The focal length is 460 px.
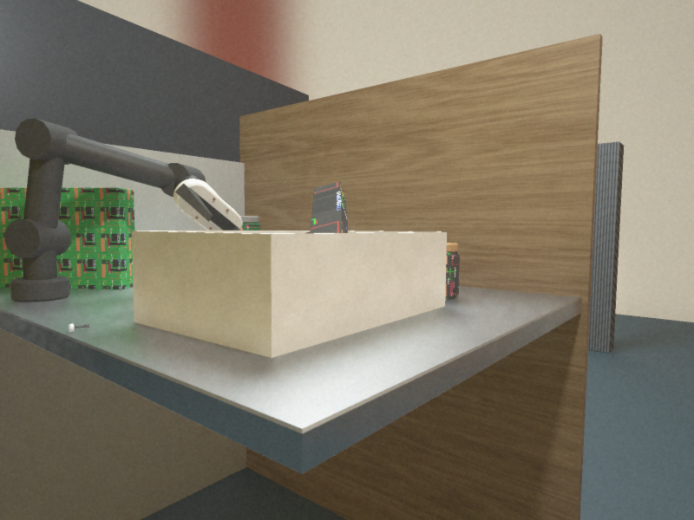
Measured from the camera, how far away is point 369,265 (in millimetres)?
572

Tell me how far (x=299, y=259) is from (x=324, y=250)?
0.039m

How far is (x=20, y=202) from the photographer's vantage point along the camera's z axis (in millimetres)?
909

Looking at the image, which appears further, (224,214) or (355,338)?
(224,214)

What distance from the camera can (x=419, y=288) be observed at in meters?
0.676

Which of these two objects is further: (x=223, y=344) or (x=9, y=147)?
(x=9, y=147)

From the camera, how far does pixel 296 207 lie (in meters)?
1.314

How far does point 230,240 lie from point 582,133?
691mm

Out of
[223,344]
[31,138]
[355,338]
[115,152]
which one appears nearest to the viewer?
[223,344]

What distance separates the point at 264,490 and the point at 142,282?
1042mm

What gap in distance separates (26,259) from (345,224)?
1.773 feet

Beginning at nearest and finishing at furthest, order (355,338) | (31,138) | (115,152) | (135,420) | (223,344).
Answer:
(223,344), (355,338), (31,138), (115,152), (135,420)

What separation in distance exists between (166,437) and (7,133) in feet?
2.803

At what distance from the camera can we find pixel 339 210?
0.652 m

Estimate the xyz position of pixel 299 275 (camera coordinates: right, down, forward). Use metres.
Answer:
(-0.048, 0.016, 0.473)

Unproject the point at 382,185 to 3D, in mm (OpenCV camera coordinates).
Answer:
(86, -183, 1123)

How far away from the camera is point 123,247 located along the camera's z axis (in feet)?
2.986

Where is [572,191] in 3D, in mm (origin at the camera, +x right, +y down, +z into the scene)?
(417, -126, 855)

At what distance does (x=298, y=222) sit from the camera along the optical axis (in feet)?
4.300

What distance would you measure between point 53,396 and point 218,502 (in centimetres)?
55.5

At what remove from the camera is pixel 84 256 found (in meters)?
0.906

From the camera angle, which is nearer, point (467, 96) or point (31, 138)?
point (31, 138)

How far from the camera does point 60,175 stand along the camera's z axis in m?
0.774
